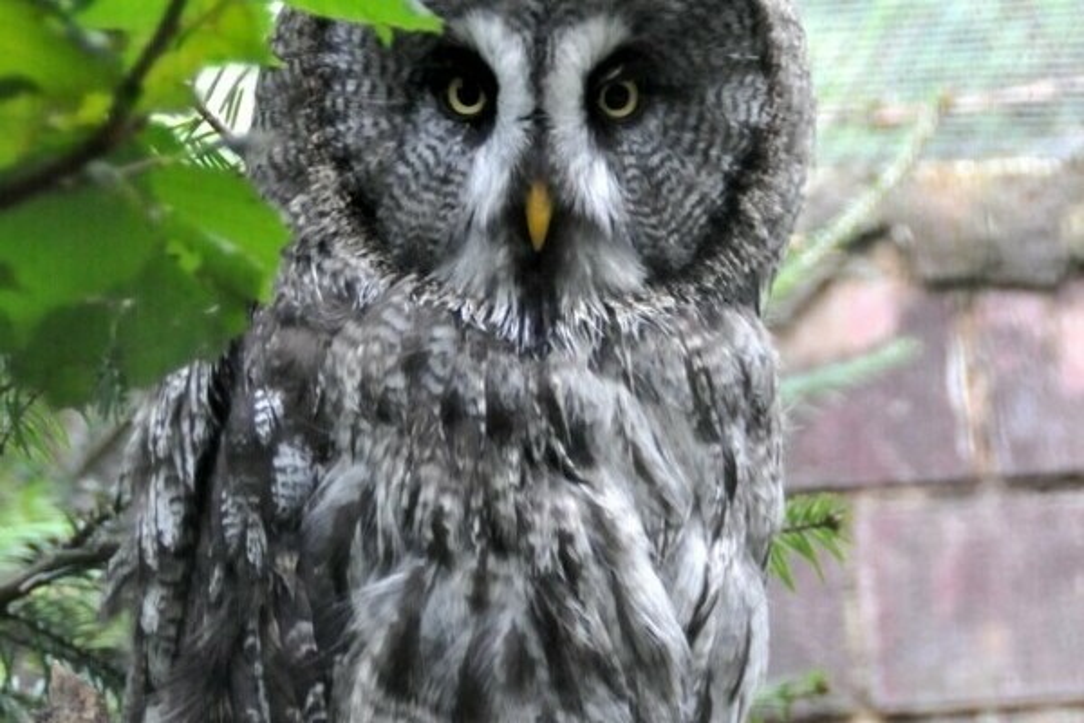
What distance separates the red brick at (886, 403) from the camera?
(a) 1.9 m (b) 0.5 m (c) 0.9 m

a

